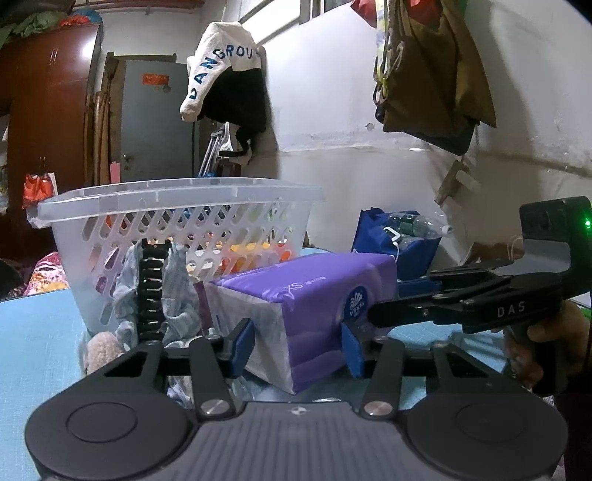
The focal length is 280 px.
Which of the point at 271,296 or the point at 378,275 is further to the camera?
the point at 378,275

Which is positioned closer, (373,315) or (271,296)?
(271,296)

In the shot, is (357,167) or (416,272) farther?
(357,167)

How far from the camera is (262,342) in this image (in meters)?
0.146

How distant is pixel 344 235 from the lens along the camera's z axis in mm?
1066

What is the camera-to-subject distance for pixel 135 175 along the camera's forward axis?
2.194m

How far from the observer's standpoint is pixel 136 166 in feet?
7.149

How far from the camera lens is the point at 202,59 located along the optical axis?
38.95 inches

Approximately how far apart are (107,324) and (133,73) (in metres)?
2.802

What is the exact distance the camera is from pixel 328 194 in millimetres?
1095

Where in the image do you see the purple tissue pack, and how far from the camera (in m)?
(296, 306), 0.134 m

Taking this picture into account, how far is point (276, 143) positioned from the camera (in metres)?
1.319

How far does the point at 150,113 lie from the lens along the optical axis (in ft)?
6.793

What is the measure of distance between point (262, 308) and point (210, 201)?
113mm

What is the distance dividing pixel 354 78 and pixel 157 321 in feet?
3.486

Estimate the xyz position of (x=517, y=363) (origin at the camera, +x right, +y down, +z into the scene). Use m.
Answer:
(0.184, 0.083, 0.162)

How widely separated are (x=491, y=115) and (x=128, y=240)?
29.05 inches

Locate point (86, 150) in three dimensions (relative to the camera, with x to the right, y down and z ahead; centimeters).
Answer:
(-172.9, -93.0, 163.0)
